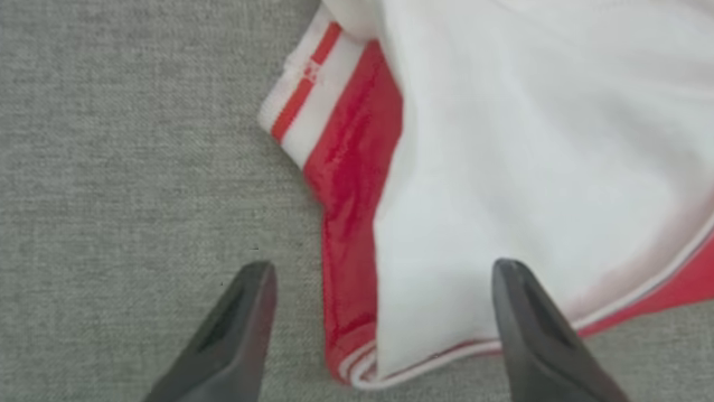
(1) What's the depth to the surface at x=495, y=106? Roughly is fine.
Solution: approx. 126 millimetres
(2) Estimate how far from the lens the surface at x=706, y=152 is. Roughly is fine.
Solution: approx. 132 millimetres
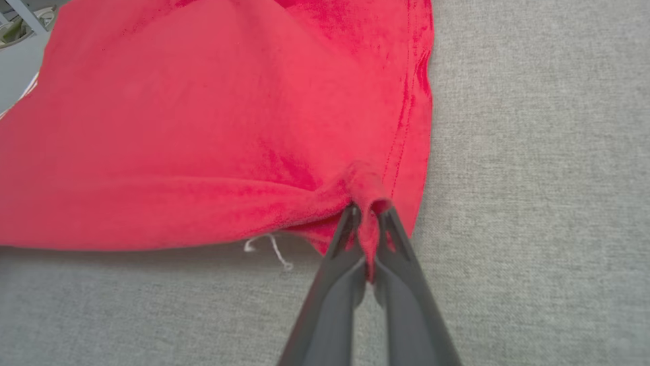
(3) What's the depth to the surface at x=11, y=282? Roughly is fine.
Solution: approx. 222 millimetres
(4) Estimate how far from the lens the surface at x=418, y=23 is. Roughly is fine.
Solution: approx. 191 millimetres
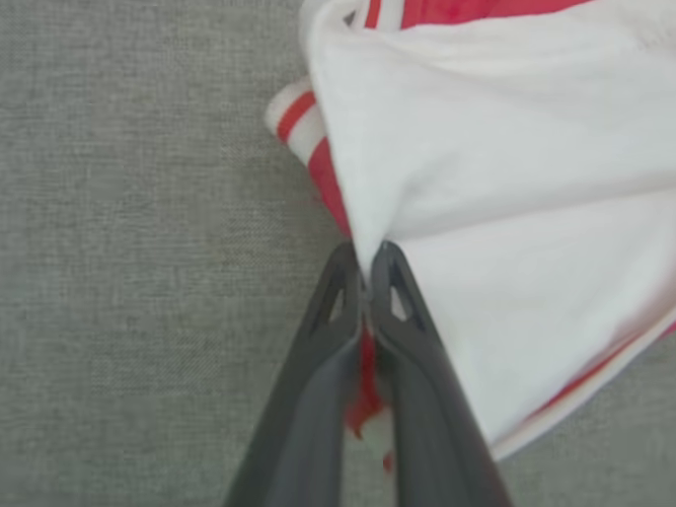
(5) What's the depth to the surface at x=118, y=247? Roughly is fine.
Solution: approx. 138 millimetres
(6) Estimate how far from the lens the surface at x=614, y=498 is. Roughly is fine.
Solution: approx. 159 millimetres
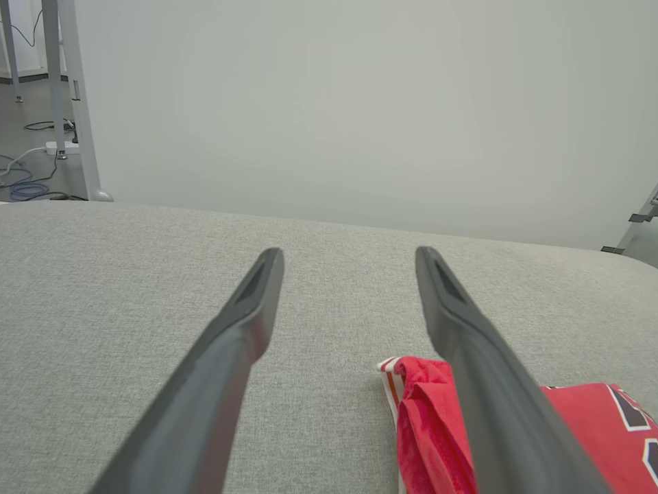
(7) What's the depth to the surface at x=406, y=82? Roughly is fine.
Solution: approx. 584 millimetres
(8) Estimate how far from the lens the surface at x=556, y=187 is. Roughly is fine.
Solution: approx. 694 millimetres
